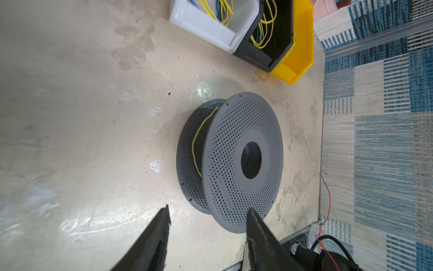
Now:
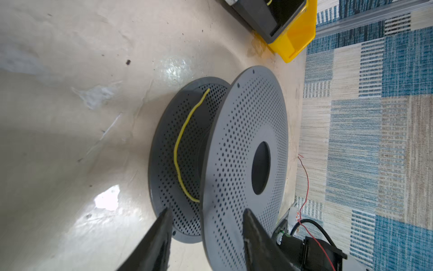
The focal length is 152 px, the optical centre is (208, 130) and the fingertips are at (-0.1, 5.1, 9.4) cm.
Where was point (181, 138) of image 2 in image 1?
[197, 137]
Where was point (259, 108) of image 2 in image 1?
[246, 118]
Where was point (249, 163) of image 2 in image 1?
[238, 154]
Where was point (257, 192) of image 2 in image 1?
[248, 177]
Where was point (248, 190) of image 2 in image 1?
[238, 173]
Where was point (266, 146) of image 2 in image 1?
[257, 146]
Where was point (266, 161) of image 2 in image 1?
[259, 158]
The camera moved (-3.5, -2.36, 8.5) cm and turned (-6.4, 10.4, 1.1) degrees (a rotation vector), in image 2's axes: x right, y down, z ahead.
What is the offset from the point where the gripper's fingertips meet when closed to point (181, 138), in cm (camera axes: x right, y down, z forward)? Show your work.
Match in image 1: (197, 137)
Lens distortion: small
Without the rotation = (197, 137) rotated by (6.4, -10.4, -1.1) degrees = (169, 120)
Disparity in y = 120 - 138 = -18 px
Pixels from centre = 120 - 130 = -10 px
Depth = (focal length * move down - pixels from centre * move ahead) / disparity = (152 * (-2.36) - (-10) * 8.5) / (-18) = (-358.72 - (-85)) / (-18) = -273.72 / (-18) = 15.2 cm
Right of the camera = (x - centre x) * depth / focal length = (181 - 208) * 15.2 / 152 = -2.7 cm
Down from the camera = (y - centre y) * depth / focal length = (138 - 130) * 15.2 / 152 = 0.8 cm
Offset = (right, down, depth) - fingertips = (-2.7, 0.8, 15.2) - (-0.1, 5.1, 9.4) = (-2.6, -4.3, 5.8) cm
Between the fingers? no
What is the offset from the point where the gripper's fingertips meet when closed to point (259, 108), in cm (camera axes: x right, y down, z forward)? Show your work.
Match in image 1: (246, 118)
Lens distortion: small
Without the rotation = (246, 118) rotated by (6.4, -10.4, -1.1) degrees = (218, 101)
Disparity in x = 218 - 259 = -41 px
Pixels from centre = 218 - 208 = 10 px
Depth = (focal length * move right - pixels from centre * move ahead) / disparity = (152 * (-3.5) - 10 * 8.5) / (-41) = (-532 - 85) / (-41) = -617 / (-41) = 15.0 cm
Right of the camera = (x - centre x) * depth / focal length = (259 - 208) * 15.0 / 152 = 5.0 cm
Down from the camera = (y - centre y) * depth / focal length = (108 - 130) * 15.0 / 152 = -2.2 cm
Offset = (right, down, depth) - fingertips = (5.0, -2.2, 15.0) - (-0.1, 5.1, 9.4) = (5.1, -7.3, 5.6) cm
Between the fingers? no
